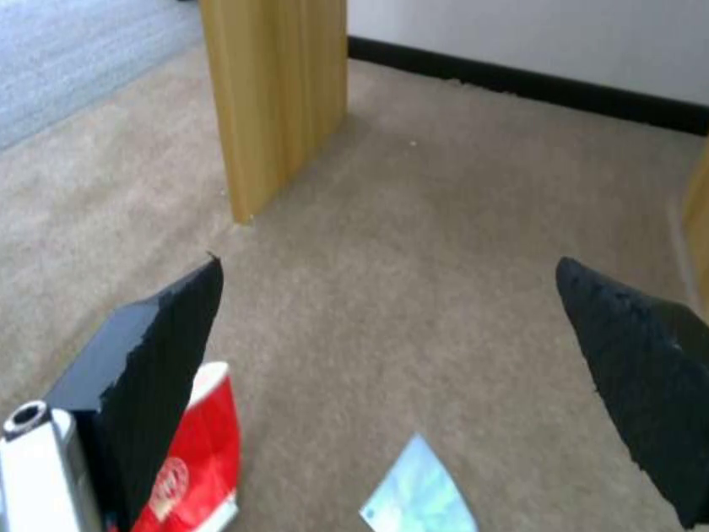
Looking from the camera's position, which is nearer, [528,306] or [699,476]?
[699,476]

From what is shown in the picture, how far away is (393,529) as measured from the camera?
0.367 m

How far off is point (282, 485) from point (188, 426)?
111 millimetres

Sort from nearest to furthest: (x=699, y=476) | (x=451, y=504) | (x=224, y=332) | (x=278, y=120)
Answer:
(x=699, y=476) → (x=451, y=504) → (x=224, y=332) → (x=278, y=120)

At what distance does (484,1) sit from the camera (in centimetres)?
93.7

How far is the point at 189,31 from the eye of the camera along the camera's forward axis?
1.311 metres

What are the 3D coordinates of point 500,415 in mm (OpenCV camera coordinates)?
(164, 126, 451)

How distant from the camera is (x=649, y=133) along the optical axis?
34.06 inches

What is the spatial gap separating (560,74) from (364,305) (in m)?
0.704

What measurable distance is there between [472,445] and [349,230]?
1.067ft

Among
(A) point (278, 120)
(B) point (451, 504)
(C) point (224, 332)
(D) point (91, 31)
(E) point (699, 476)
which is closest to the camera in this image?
(E) point (699, 476)

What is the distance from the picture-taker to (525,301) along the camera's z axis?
21.98 inches

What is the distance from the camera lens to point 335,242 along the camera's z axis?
64.0 centimetres

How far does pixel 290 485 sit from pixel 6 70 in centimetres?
126.9

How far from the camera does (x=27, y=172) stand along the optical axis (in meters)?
0.777

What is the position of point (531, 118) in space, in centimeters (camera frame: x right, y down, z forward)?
(39.8, -25.0, 90.9)

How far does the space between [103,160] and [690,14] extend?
46.58 inches

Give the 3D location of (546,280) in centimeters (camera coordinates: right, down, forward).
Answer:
(27.9, 1.6, 58.4)

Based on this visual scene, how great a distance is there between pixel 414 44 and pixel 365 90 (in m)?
0.172

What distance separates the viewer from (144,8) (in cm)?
148.0

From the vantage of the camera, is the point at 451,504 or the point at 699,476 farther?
the point at 451,504

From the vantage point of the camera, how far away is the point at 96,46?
4.052 feet
